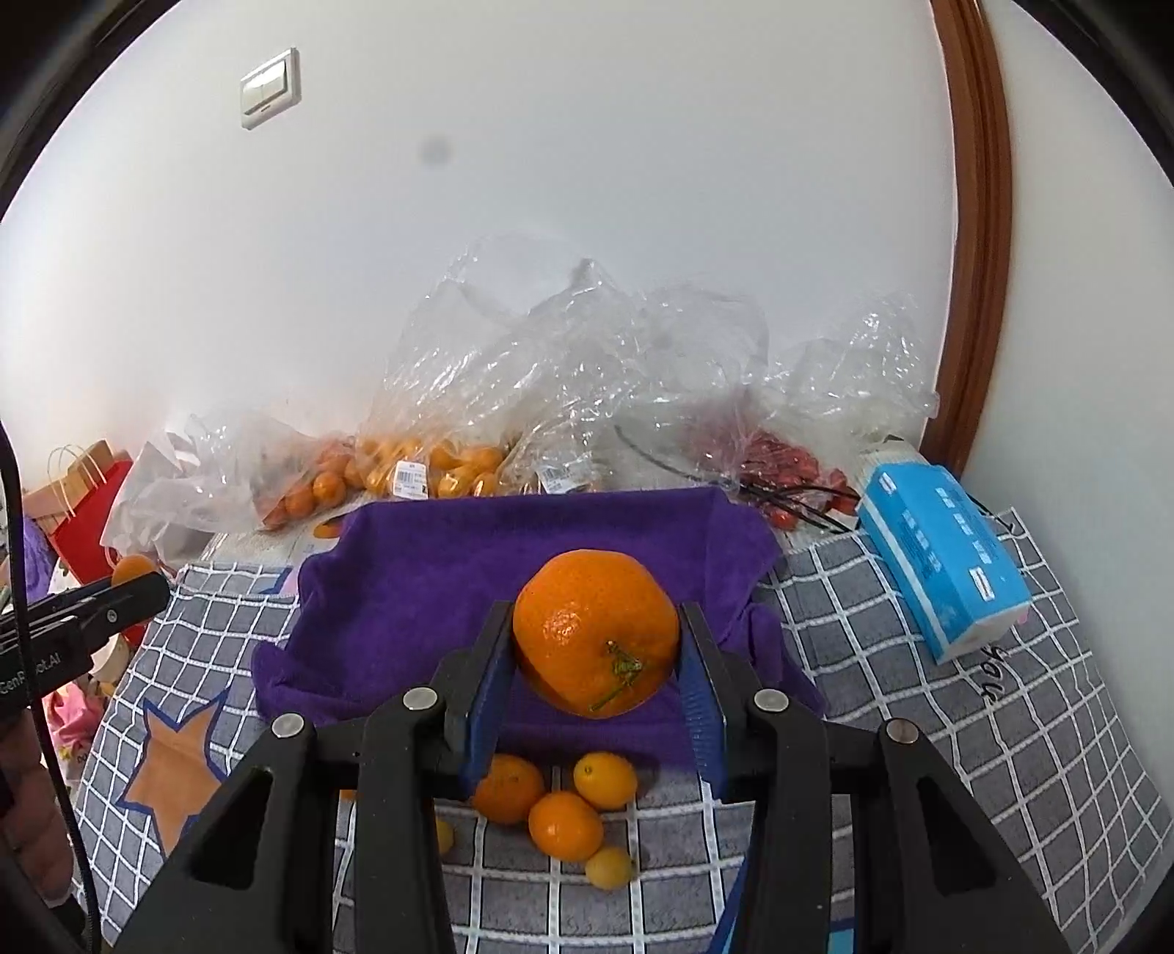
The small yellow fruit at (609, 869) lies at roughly 0.168 m from the camera.
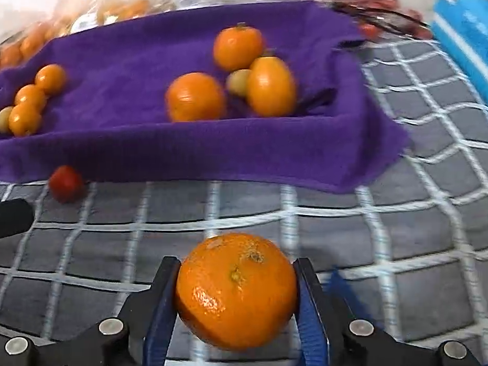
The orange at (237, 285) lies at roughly 0.094 m from the camera.
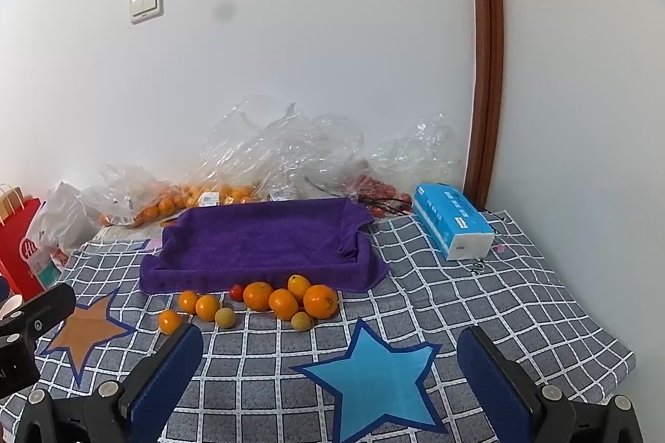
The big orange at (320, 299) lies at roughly 0.361 m from the camera.
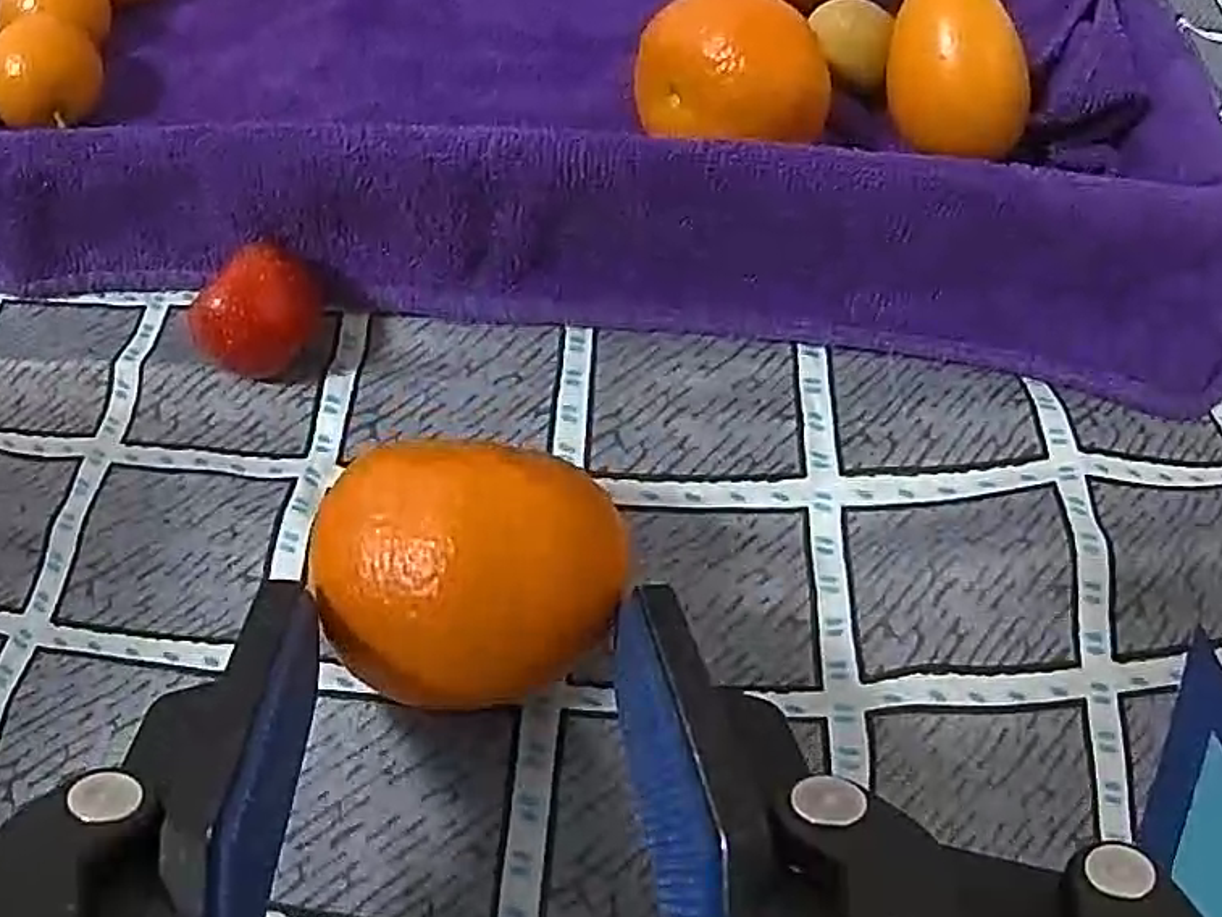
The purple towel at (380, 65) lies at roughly 0.239 m from the camera.
